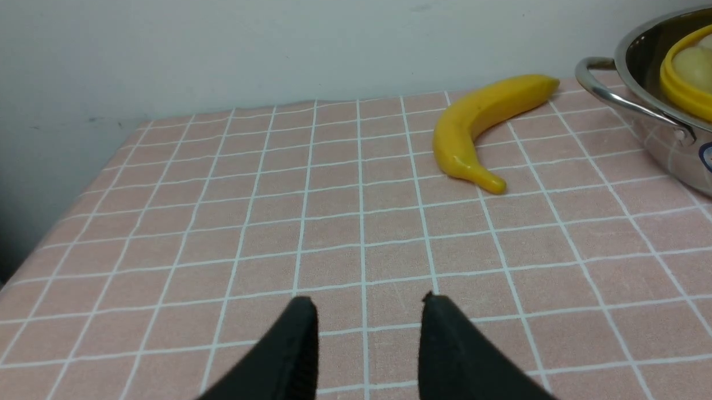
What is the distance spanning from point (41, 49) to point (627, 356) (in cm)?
64.5

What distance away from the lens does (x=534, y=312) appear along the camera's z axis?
1.040 feet

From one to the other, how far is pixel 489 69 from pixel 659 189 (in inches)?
9.79

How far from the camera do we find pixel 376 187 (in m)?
0.45

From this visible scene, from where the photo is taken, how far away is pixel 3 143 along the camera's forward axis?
679 mm

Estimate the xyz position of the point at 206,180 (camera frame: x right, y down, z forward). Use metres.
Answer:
(-0.142, -0.019, 0.496)

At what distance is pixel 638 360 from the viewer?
0.28 meters

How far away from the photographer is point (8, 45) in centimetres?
59.2

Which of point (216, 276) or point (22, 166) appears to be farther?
point (22, 166)

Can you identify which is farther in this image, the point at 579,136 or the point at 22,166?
the point at 22,166

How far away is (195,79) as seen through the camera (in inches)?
23.90

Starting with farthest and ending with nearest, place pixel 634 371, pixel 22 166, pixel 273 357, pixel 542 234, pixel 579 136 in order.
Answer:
pixel 22 166
pixel 579 136
pixel 542 234
pixel 634 371
pixel 273 357

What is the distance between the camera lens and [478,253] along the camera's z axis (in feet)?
1.19

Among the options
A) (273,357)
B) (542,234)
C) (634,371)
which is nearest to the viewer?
(273,357)

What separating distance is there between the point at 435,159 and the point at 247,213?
0.17 metres

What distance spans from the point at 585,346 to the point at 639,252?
92mm

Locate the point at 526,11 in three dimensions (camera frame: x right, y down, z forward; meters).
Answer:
(0.176, -0.196, 0.541)

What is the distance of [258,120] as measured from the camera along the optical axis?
590 millimetres

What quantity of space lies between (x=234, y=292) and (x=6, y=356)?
15.3 cm

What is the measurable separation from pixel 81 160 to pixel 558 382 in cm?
64.4

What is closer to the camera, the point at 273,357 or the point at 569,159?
the point at 273,357

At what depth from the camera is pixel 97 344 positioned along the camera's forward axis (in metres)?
0.34

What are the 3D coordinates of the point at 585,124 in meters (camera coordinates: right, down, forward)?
(0.212, -0.069, 0.481)
